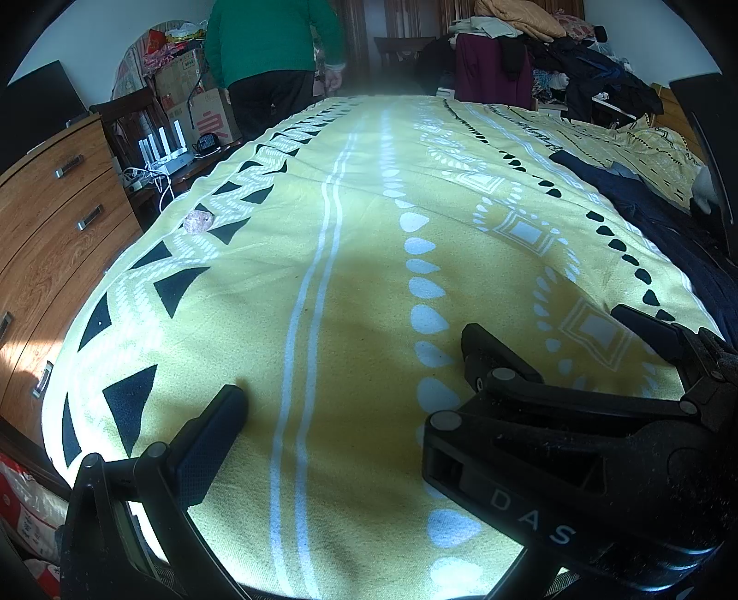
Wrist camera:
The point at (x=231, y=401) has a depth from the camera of 10.2 centimetres.
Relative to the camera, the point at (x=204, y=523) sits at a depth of 7.7 centimetres.
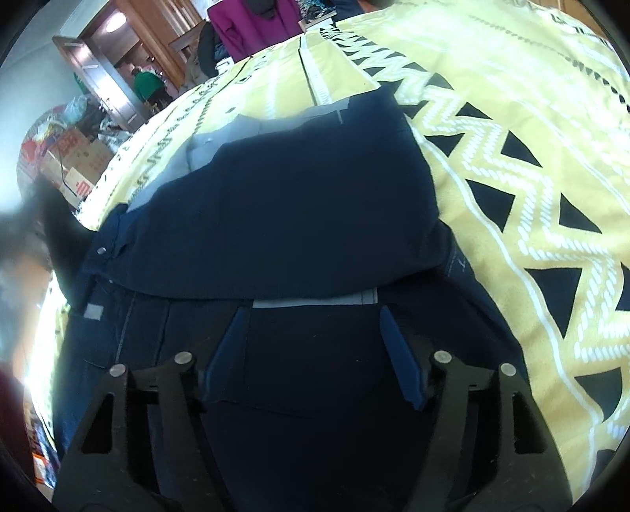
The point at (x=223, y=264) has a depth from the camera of 17.4 centimetres.
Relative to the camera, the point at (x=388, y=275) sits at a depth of 12.4 centimetres.
